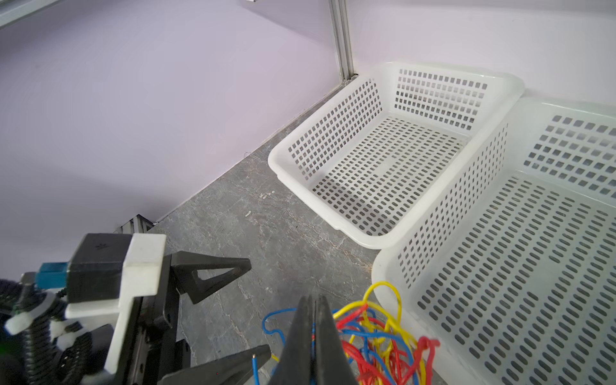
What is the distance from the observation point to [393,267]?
9.36 inches

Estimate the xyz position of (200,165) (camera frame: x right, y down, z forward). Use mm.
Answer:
(-296, -49, 580)

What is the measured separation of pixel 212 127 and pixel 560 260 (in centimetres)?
66.6

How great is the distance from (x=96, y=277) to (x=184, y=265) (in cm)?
9.8

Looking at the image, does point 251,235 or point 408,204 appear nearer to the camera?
point 408,204

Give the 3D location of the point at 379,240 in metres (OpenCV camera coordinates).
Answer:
(0.075, 0.058, 0.238)

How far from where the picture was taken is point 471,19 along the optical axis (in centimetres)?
38.8

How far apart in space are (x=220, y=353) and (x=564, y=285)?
45.4 cm

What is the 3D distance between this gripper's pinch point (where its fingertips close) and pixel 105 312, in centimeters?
14.0

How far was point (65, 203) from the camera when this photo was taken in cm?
46.1

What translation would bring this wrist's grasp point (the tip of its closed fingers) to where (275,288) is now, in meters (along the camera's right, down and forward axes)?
(-0.058, 0.109, 0.261)

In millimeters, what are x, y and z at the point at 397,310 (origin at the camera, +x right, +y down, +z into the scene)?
(81, 111, 203)

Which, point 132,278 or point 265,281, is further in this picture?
point 265,281

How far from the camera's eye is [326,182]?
444 millimetres

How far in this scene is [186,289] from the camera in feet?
0.781

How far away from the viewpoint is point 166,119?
48.9 cm

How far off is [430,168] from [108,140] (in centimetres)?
64.3

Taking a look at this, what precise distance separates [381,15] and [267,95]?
335 mm

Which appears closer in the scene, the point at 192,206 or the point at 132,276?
the point at 132,276

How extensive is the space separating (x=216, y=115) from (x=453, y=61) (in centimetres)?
54.7

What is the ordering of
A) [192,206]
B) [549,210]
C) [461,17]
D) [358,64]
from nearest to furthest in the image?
[549,210] → [461,17] → [192,206] → [358,64]

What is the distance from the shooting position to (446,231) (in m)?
0.298

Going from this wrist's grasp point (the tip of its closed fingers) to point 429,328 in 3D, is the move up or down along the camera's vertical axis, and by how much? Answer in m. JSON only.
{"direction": "down", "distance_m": 0.107}

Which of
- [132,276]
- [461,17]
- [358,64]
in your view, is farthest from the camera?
[358,64]

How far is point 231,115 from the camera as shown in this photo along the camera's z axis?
0.566 metres

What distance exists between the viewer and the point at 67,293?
0.418 ft

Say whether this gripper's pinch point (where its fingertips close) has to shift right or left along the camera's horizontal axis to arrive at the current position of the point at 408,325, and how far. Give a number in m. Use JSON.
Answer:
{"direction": "right", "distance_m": 0.089}
